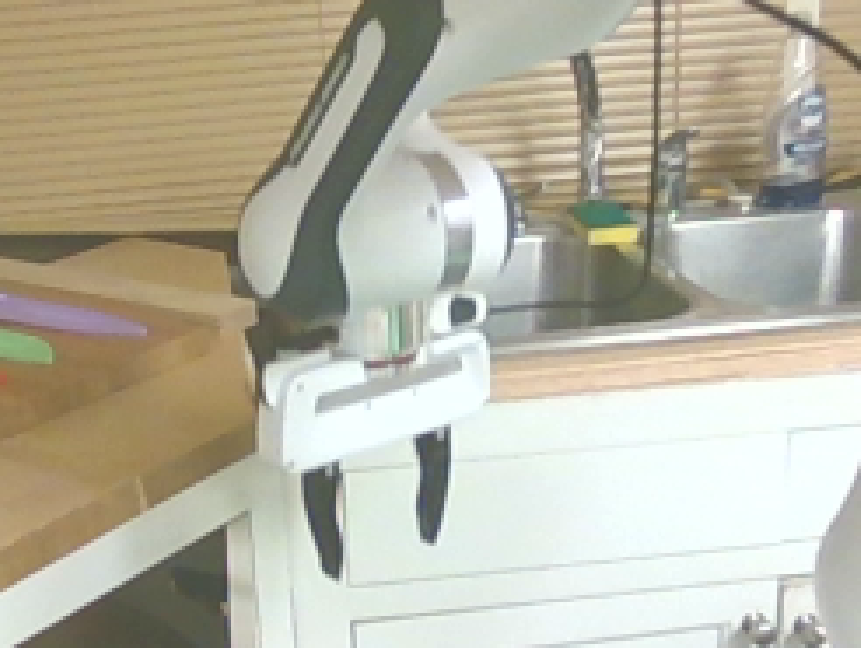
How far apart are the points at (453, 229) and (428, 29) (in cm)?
17.5
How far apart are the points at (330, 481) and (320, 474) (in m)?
0.011
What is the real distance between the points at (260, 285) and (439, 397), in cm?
23.7
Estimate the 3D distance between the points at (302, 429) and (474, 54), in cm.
33.8
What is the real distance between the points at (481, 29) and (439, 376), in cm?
37.5
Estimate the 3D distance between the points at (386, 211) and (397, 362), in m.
0.174
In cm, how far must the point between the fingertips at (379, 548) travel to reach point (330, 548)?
5.2
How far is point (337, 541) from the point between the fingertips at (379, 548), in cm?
5.6
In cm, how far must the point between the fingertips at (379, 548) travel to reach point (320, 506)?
7.6
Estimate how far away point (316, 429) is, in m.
0.985
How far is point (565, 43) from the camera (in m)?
0.716
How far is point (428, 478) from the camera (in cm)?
107.1
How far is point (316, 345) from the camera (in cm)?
98.5
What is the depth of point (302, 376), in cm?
96.6
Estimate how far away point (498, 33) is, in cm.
70.5
